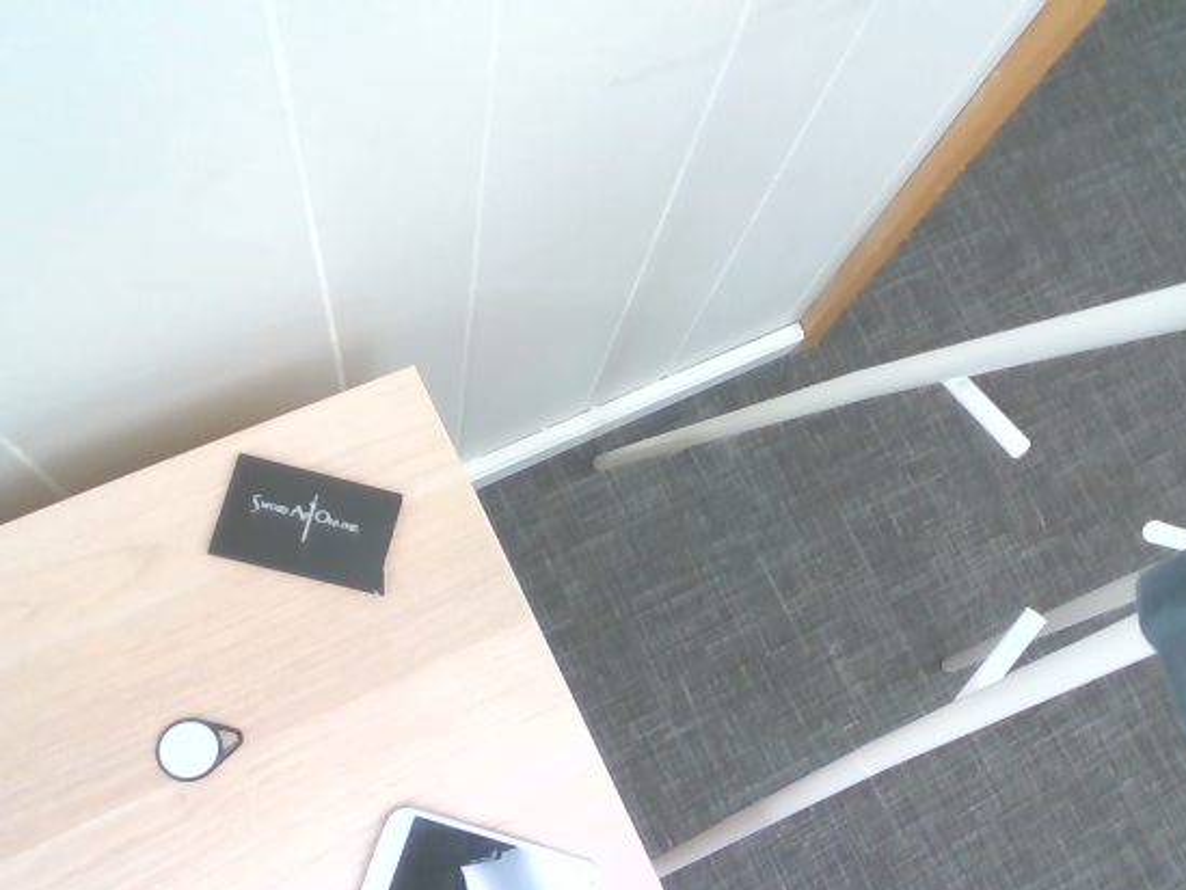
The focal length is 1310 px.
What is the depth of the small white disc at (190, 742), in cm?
72.5
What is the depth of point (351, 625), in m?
0.76
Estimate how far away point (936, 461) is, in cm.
158.6
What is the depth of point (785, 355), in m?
1.58
